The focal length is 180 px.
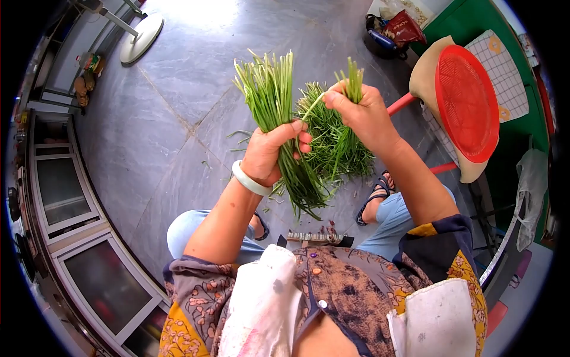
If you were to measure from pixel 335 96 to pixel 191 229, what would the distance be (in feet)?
1.090

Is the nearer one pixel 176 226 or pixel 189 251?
pixel 189 251

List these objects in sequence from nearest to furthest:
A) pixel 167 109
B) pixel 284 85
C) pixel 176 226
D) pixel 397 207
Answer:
pixel 284 85 → pixel 176 226 → pixel 397 207 → pixel 167 109

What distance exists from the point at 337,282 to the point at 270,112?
25.5cm

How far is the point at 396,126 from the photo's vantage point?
2.118 ft

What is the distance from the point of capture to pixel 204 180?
74.5 cm

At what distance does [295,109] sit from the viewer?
698 mm

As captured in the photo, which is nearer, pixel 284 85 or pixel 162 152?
pixel 284 85

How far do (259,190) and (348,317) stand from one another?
21.7 centimetres

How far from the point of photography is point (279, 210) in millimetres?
746

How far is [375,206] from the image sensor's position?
0.612m

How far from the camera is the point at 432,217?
0.216 metres

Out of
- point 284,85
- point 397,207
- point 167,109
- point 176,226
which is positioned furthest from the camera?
point 167,109

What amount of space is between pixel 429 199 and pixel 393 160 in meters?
0.091

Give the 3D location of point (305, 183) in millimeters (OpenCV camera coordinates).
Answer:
(38, 16, 319)

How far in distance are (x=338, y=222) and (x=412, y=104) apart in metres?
0.681

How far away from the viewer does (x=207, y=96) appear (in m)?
0.714

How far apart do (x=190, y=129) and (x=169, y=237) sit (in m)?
0.579

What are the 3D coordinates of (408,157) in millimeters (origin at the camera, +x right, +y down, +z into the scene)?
(179, -24, 215)

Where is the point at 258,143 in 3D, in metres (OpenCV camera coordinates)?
(-0.035, -0.045, 0.257)

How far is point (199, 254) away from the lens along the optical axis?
0.243 m

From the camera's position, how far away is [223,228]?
0.260 metres
